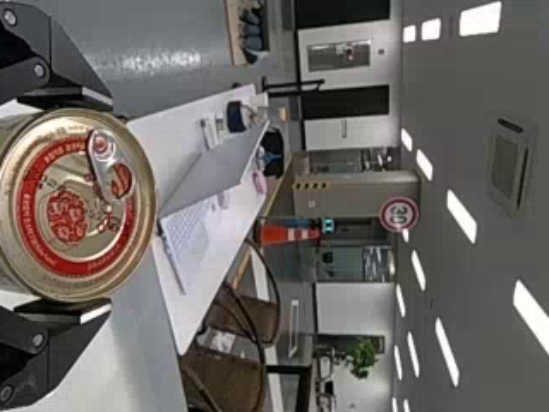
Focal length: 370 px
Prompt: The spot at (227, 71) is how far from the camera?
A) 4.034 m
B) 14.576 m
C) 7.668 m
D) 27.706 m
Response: A) 4.034 m

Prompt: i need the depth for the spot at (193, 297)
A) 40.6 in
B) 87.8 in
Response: A) 40.6 in

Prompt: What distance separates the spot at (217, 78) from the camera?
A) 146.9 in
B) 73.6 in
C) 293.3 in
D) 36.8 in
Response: A) 146.9 in

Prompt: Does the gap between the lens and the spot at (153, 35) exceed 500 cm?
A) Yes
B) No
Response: B) No

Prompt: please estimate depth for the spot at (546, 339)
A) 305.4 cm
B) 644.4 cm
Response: A) 305.4 cm

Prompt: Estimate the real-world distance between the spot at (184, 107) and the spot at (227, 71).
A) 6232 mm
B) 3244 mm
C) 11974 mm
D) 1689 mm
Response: B) 3244 mm

